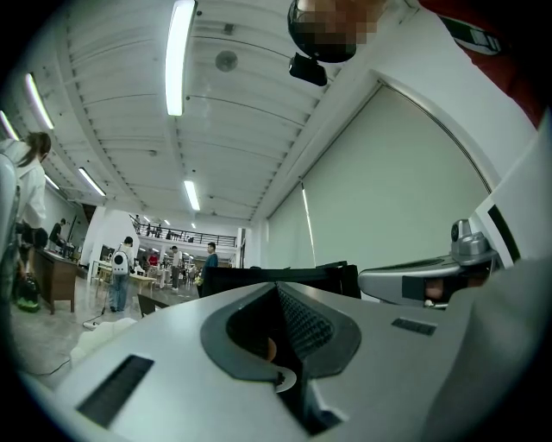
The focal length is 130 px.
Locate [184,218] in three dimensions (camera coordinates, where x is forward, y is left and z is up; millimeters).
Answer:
(3733, 2998, 9)

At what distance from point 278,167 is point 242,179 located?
89.2 cm

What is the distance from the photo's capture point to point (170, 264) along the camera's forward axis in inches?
144.70

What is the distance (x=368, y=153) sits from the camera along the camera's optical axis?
115.8cm

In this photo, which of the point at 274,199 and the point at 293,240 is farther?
the point at 274,199

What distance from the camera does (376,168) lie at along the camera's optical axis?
107.5 centimetres

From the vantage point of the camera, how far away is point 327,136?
1625 millimetres

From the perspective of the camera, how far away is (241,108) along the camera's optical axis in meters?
1.476

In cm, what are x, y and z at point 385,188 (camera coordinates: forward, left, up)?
(97.7, -102.7, 28.4)

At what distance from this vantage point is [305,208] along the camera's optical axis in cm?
216.3

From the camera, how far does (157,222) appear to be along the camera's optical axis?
11.817 feet

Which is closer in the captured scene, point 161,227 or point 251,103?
point 251,103

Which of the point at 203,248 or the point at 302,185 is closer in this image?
the point at 302,185

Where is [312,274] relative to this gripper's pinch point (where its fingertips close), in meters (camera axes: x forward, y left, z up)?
(0.246, -0.101, -0.111)

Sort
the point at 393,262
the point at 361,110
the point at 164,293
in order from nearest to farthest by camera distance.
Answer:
the point at 393,262 → the point at 361,110 → the point at 164,293

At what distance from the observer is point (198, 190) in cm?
315.6

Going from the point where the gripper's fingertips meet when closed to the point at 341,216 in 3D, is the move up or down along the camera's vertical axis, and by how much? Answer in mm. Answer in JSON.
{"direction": "up", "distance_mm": 88}

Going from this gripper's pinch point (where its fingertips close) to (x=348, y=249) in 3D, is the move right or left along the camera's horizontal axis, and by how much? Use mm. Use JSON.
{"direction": "right", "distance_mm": 789}

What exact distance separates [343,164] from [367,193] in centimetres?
56.3

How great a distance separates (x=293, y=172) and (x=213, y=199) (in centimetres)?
252.9

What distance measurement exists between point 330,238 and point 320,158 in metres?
1.311

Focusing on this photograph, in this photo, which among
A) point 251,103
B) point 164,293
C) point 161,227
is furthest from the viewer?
point 161,227

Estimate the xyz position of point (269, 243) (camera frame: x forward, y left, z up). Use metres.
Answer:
(3.411, 0.165, -0.662)

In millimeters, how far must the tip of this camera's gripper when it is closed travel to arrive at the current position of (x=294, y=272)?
250

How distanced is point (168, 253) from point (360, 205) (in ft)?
17.556

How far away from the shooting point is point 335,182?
5.244ft

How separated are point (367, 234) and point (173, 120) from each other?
2.987 meters
